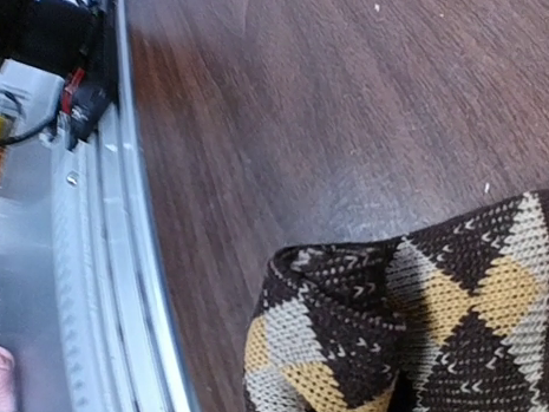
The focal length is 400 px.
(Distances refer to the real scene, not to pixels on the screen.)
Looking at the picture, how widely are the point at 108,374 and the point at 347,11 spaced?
7.62 inches

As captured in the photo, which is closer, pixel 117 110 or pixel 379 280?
pixel 379 280

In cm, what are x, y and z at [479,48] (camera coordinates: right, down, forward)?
(4.9, -3.9, 8.3)

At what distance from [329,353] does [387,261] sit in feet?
0.083

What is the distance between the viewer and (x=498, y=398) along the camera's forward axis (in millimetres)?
60

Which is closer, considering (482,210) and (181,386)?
(482,210)

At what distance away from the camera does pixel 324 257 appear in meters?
0.084

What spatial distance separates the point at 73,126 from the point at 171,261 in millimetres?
155

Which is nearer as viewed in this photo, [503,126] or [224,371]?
[503,126]

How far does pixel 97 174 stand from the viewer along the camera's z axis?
8.77 inches

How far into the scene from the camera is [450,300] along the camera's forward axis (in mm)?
73

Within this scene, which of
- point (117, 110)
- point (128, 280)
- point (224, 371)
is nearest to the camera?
point (224, 371)

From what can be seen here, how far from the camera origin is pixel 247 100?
0.138 meters

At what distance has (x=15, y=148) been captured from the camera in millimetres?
461

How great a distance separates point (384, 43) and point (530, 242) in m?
0.067

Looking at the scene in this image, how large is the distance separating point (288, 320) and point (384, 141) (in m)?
0.051

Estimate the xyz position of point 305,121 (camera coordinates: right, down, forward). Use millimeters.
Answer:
(9, -25, 118)

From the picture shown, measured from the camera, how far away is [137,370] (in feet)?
0.533

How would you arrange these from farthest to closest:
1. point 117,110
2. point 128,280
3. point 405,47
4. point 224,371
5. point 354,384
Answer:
point 117,110 → point 128,280 → point 224,371 → point 405,47 → point 354,384

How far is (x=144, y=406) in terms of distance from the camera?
155 mm

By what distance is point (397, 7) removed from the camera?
101 mm

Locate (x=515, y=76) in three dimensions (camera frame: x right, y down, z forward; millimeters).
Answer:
(54, -30, 76)

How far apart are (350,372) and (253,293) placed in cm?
5.6
